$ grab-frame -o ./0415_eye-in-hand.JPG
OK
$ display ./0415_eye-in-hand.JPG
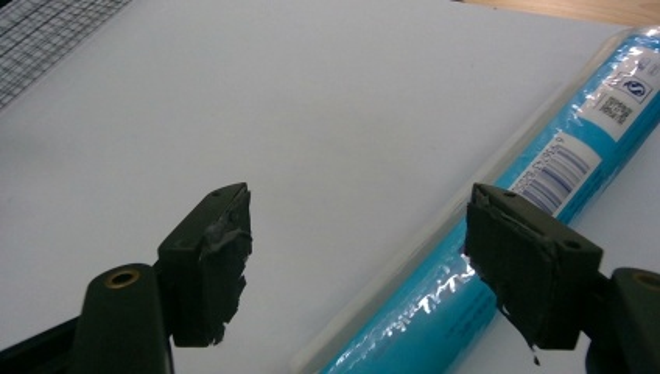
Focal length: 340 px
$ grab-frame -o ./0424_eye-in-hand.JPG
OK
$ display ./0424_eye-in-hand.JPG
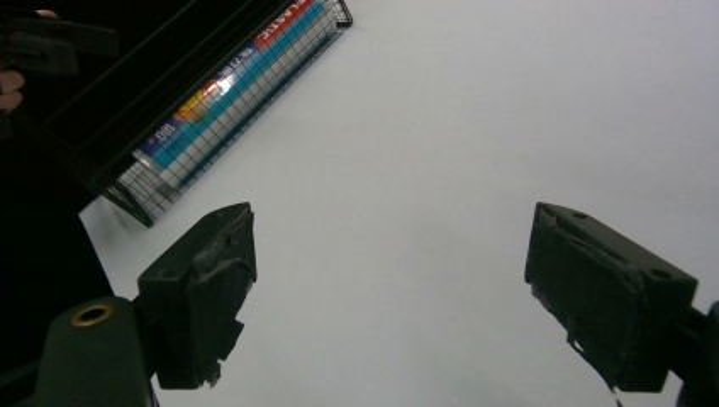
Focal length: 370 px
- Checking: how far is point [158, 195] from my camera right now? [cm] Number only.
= 41.1
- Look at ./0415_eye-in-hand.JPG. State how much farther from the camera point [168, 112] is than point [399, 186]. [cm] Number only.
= 6.7
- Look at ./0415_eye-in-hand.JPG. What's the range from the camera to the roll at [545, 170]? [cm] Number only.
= 17.3
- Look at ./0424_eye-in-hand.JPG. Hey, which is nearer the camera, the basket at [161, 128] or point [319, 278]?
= point [319, 278]
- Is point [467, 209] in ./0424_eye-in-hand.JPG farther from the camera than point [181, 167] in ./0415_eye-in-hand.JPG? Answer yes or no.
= no
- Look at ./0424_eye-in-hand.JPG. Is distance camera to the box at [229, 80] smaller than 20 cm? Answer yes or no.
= no
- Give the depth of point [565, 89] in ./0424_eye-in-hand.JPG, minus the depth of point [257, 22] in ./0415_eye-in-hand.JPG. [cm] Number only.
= -10.3
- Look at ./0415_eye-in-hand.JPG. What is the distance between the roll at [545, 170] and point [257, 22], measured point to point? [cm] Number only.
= 32.0
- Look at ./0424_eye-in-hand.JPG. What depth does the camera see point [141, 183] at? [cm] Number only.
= 39.5
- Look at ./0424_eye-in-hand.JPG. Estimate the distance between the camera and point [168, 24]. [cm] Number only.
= 51.3
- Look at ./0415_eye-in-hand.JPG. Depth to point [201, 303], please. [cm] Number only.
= 6.9
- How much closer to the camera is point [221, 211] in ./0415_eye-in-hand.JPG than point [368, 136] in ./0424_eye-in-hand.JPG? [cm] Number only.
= 25.3
